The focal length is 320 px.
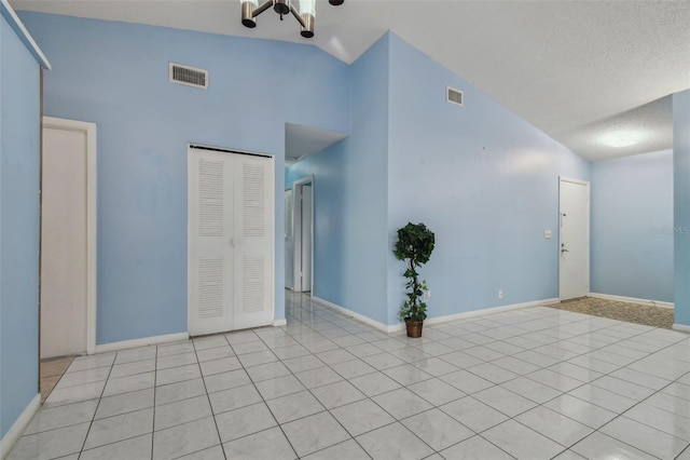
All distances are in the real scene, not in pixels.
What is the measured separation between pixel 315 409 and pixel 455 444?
92 centimetres

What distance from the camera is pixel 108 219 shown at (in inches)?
128

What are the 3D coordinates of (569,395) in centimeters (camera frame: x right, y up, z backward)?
(170, -126, -241)

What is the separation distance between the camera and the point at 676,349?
136 inches

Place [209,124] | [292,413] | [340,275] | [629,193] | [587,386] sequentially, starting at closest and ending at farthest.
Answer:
[292,413], [587,386], [209,124], [340,275], [629,193]

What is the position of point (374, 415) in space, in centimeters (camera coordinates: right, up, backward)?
(20, -124, -213)

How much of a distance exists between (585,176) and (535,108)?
2.51 metres

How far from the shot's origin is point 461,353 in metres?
3.26

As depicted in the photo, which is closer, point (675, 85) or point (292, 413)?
point (292, 413)

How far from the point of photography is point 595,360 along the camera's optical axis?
313 centimetres

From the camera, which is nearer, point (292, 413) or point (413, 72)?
point (292, 413)

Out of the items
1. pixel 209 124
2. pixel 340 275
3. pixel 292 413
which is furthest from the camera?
pixel 340 275

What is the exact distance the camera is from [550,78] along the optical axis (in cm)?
423

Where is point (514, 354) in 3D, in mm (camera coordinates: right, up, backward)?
(1737, -1274, -3254)

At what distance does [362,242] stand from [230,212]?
1.77 metres

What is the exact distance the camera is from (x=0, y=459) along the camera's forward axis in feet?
5.44

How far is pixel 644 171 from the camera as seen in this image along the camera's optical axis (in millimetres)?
5848

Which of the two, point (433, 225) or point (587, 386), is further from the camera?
point (433, 225)

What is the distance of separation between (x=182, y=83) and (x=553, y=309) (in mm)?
6282

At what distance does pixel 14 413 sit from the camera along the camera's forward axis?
1.88 metres

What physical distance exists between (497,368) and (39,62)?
435cm

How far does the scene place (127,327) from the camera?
3.34m

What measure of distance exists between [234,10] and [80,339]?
12.3 feet
